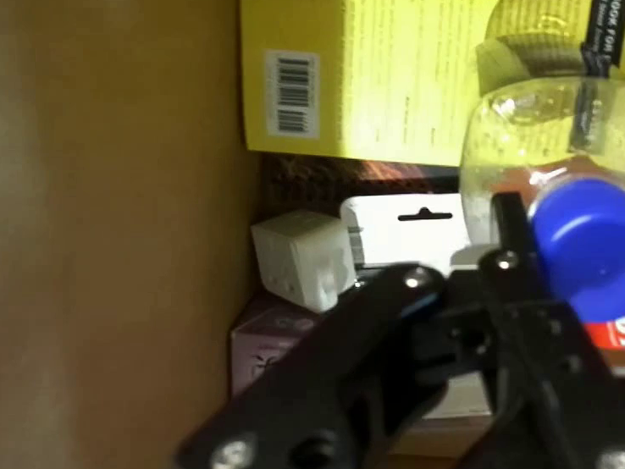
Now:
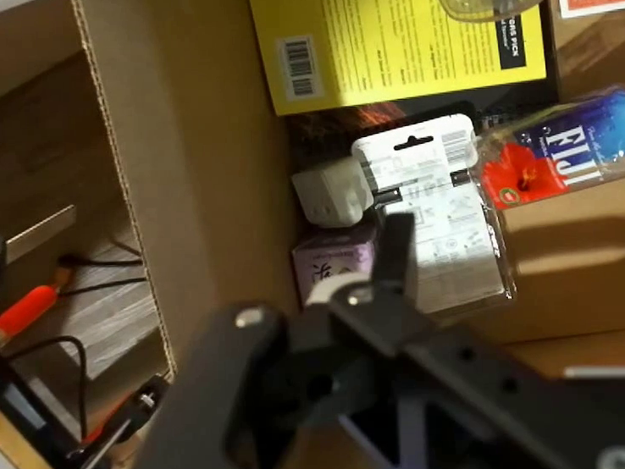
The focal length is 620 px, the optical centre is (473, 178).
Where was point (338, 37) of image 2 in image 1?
[355, 67]
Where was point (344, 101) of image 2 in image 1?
[344, 150]
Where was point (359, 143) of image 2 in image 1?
[352, 202]
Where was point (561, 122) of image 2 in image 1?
out of view
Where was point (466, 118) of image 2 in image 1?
hidden
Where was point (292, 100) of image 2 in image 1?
[273, 134]
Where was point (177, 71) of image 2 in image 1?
[69, 146]
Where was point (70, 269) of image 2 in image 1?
hidden
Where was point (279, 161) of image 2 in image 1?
[240, 202]
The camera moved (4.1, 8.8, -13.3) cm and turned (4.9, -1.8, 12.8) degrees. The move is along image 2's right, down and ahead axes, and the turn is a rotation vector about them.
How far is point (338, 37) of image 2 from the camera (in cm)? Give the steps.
Same point in image 1: (355, 67)
Lens distortion: small
Corrected for the turn = (355, 67) rotated by (-4.9, 1.8, -12.8) degrees = (361, 147)
Parallax in y = 147 - 37 = 110 px
Pixels from centre = 147 - 178 = -31 px
Depth = (focal length · move down - pixels from centre · move ahead) / parallax = (620 · 8.8 - (-31) · (-13.3)) / 110 = (5456 - 412.3) / 110 = 5043.7 / 110 = 45.9 cm
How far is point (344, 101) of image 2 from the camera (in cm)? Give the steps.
Same point in image 1: (344, 150)
Lens distortion: small
Corrected for the turn = (344, 150) rotated by (-4.9, 1.8, -12.8) degrees = (367, 230)
Parallax in y = 230 - 101 = 129 px
Pixels from centre = 230 - 178 = 52 px
Depth = (focal length · move down - pixels from centre · move ahead) / parallax = (620 · 8.8 - 52 · (-13.3)) / 129 = (5456 - (-691.6)) / 129 = 6147.6 / 129 = 47.7 cm
